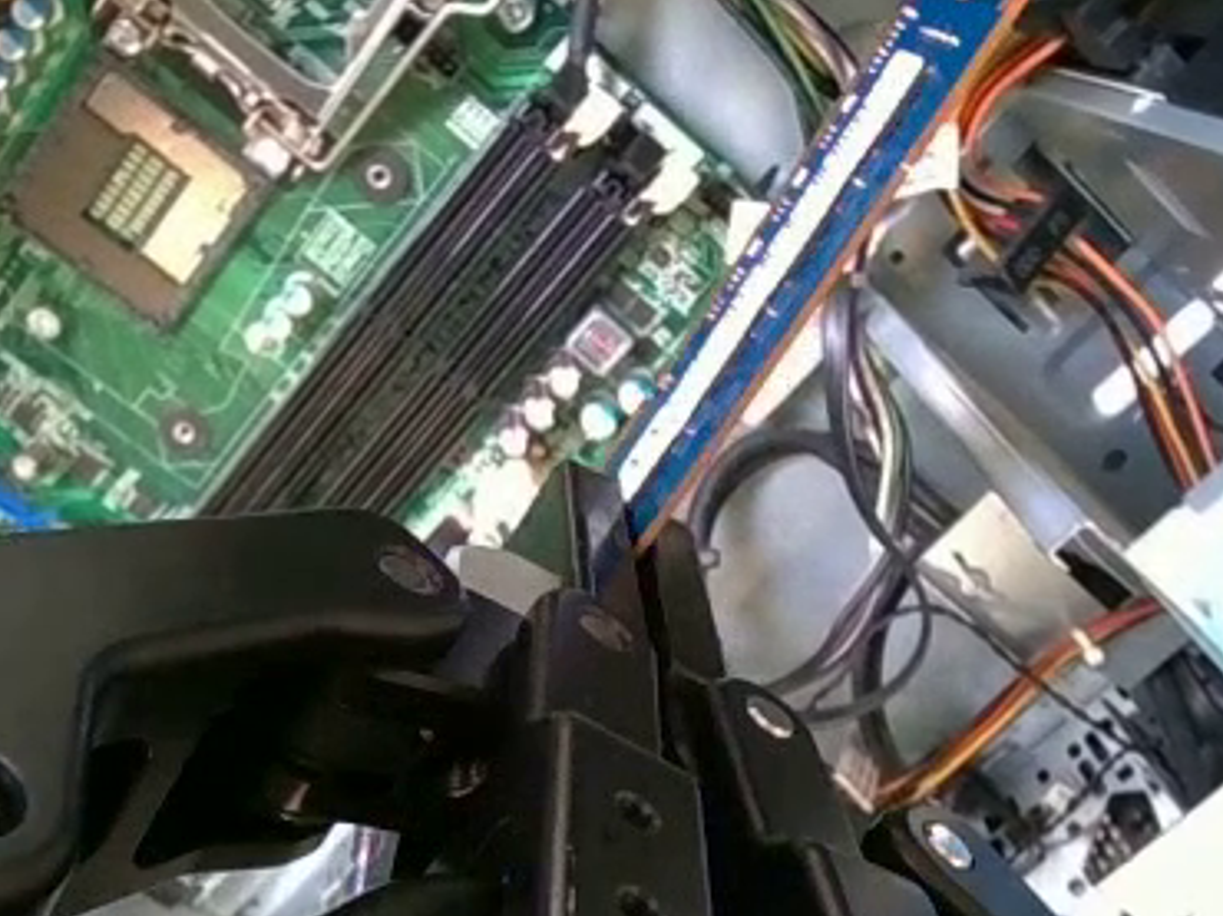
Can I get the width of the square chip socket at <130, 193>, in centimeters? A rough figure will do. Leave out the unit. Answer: 4
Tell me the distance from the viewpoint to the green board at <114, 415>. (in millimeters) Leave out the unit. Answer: 302
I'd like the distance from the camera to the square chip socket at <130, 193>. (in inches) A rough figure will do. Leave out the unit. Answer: 11
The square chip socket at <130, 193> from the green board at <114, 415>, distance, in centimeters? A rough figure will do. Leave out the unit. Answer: 5
